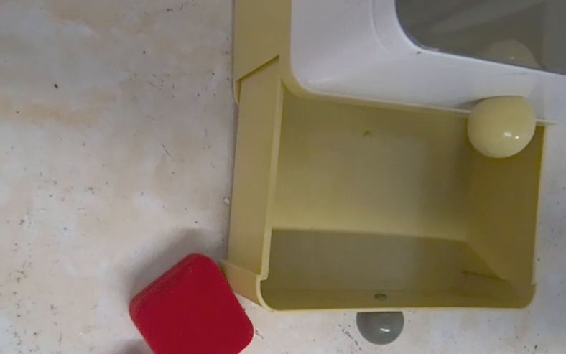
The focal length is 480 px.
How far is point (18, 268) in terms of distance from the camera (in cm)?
23.3

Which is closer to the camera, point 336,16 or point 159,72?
point 336,16

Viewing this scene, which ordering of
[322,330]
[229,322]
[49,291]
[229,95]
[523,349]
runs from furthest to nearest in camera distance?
[523,349] > [322,330] > [229,95] > [229,322] > [49,291]

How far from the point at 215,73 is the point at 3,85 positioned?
0.115 m

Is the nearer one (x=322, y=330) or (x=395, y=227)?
(x=322, y=330)

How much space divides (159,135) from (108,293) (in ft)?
0.288

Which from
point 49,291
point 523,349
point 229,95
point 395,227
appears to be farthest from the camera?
point 523,349

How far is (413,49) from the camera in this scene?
0.169 metres

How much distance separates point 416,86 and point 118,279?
0.584ft

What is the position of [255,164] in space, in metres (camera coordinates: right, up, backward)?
(-0.015, 0.005, -0.253)

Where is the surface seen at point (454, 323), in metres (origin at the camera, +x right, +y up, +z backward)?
(0.129, -0.106, -0.379)

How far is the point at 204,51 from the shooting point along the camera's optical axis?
28.4cm

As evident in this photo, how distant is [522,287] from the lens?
1.086ft

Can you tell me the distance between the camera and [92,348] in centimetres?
24.9

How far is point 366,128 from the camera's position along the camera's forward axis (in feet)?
1.097

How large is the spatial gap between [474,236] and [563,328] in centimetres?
14.9

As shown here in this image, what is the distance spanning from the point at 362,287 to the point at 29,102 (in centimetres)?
23.0

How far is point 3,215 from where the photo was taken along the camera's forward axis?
230 mm

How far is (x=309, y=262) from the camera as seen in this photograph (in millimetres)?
312

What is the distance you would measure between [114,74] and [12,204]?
0.084m

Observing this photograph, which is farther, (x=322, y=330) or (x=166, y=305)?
(x=322, y=330)

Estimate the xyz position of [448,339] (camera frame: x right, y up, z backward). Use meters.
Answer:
(0.124, -0.117, -0.376)

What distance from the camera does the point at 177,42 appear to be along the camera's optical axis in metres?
0.277
